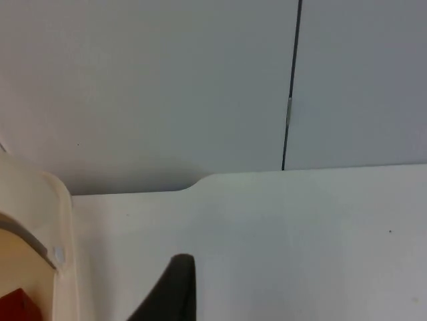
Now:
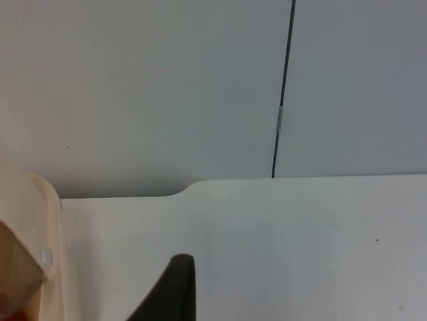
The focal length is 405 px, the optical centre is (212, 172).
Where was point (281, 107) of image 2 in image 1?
[290, 98]
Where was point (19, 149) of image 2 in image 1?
[29, 147]
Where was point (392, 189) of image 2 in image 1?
[404, 180]
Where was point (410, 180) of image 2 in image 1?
[422, 170]
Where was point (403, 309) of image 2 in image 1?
[416, 300]
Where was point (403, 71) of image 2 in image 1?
[414, 60]
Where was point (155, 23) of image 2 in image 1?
[162, 17]
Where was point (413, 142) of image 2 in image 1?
[425, 131]
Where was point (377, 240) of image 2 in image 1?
[389, 231]
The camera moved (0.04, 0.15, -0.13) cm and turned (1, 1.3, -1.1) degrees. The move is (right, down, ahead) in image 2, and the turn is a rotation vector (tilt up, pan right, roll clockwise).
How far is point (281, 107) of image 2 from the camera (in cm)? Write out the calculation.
Same point in image 1: (290, 98)
Lens distortion: small
Without the rotation = (290, 98) rotated by (-1, -1.3, 1.1) degrees = (282, 107)
Disparity in x = 282 - 281 = 1 px, too small to triangulate
Depth by eye ~ 50.9 cm
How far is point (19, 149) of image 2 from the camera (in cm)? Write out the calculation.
Same point in image 1: (29, 147)
Lens distortion: small
Without the rotation = (29, 147) rotated by (-1, -1.3, 1.1) degrees = (18, 150)
Disparity in x = 18 - 19 = -1 px, too small to triangulate
Depth by eye ~ 57.0 cm
